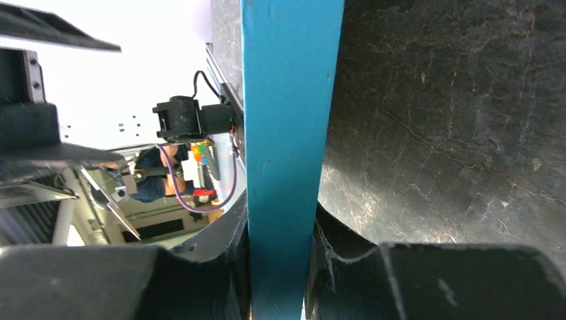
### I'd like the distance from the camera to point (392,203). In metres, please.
About 0.212 metres.

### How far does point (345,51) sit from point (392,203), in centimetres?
About 12.6 centimetres.

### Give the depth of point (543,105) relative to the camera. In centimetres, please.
About 11.8 centimetres.

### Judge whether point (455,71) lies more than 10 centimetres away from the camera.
Yes.

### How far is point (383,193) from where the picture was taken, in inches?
About 8.7 inches.

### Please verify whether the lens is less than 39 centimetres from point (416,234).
Yes.

